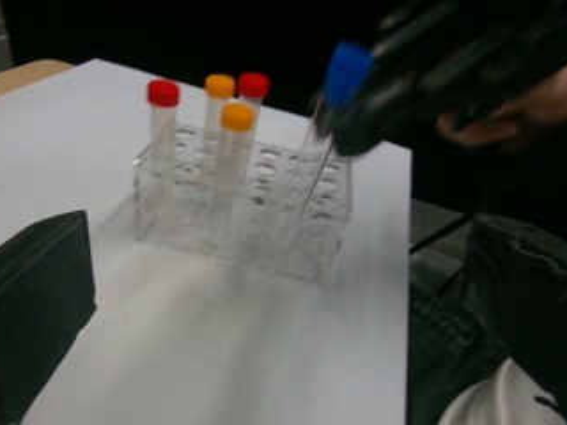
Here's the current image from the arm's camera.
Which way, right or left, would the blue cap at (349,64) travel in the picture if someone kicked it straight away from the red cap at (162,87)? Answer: right
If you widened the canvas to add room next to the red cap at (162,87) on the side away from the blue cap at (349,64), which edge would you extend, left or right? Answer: left
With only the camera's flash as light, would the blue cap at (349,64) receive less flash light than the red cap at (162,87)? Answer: no
